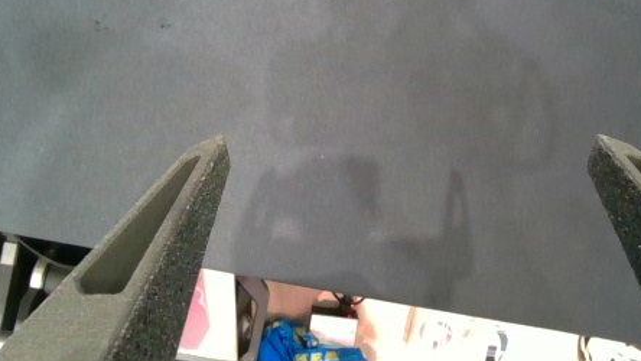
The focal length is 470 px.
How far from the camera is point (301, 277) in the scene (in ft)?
0.867

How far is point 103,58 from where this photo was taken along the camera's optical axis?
10.04 inches

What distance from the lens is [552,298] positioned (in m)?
0.266

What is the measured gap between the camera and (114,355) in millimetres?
69

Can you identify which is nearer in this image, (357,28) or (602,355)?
(357,28)

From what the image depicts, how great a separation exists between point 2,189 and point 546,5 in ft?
1.023

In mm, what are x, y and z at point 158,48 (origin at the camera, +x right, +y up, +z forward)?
(-85, 70, 254)

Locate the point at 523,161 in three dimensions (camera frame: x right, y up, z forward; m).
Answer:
(0.117, 0.011, 0.260)

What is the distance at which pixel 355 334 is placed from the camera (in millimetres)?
999

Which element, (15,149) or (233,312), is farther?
(233,312)

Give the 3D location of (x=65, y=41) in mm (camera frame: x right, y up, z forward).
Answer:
(-131, 72, 254)

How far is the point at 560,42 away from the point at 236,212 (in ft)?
0.680

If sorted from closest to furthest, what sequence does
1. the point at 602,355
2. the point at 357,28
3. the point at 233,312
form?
the point at 357,28 → the point at 233,312 → the point at 602,355

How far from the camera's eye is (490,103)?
25.8cm

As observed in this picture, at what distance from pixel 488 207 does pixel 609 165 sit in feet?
0.523

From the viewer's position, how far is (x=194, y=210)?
0.102m

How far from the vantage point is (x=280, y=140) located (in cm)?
25.9

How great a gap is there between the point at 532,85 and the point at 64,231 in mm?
269

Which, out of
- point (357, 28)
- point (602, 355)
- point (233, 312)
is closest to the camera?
point (357, 28)

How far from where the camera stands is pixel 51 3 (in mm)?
253

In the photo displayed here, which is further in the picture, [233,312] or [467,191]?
[233,312]

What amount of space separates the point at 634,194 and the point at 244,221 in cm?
20.0

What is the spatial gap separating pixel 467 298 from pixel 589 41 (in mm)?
165
